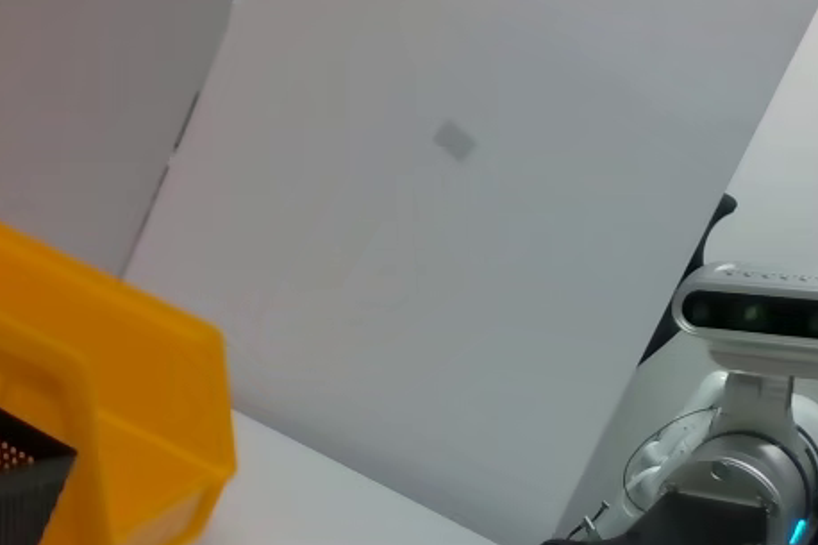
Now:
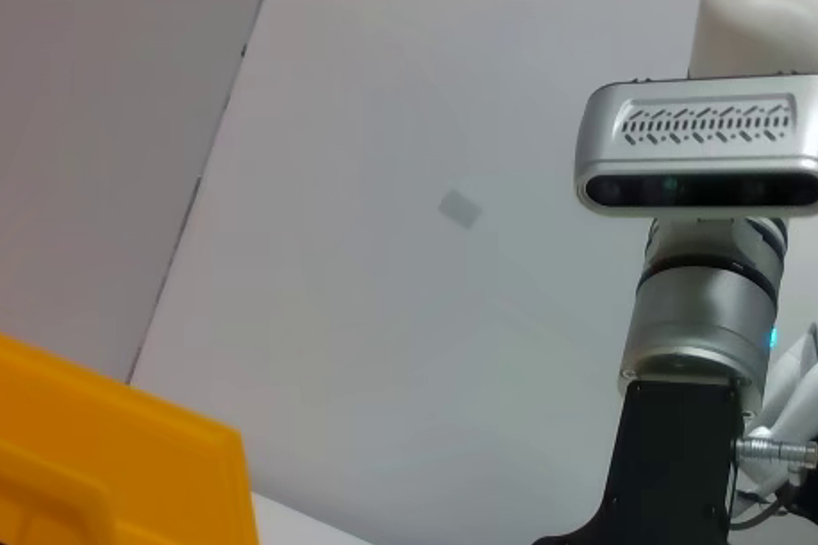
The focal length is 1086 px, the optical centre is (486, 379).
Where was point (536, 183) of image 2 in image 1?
[532, 118]
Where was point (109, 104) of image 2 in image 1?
[110, 5]
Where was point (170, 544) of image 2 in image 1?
[146, 434]
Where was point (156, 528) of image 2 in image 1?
[133, 418]
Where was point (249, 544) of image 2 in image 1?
[223, 440]
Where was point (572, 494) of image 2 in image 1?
[547, 430]
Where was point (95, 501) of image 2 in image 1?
[73, 371]
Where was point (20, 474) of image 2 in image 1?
[1, 340]
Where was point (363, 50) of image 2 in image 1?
out of view
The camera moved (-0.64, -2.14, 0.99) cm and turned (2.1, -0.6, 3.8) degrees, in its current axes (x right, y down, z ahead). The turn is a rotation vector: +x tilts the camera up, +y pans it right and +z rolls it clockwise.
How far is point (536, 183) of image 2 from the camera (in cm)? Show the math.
Same point in image 1: (532, 118)
Lens distortion: small
With the camera's turn undone = (532, 118) rotated by (-2.1, 0.6, -3.8) degrees = (527, 157)
Parallax in y = 157 - 183 = -26 px
Pixels from centre = 157 - 379 = -222 px
Depth = (focal length · move down - pixels from centre · move ahead) / parallax = (1086 · (-2.14) - (-222) · 0.99) / (-26) = (-2324.04 - (-219.78)) / (-26) = -2104.26 / (-26) = 80.9 cm
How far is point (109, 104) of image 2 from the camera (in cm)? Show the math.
Same point in image 1: (110, 5)
Lens distortion: small
With the camera's turn undone = (110, 5) rotated by (-2.1, 0.6, -3.8) degrees = (105, 75)
Parallax in y = 75 - 104 = -29 px
Pixels from centre = 75 - 379 = -304 px
Depth = (focal length · move down - pixels from centre · move ahead) / parallax = (1086 · (-2.14) - (-304) · 0.99) / (-29) = (-2324.04 - (-300.96)) / (-29) = -2023.08 / (-29) = 69.8 cm
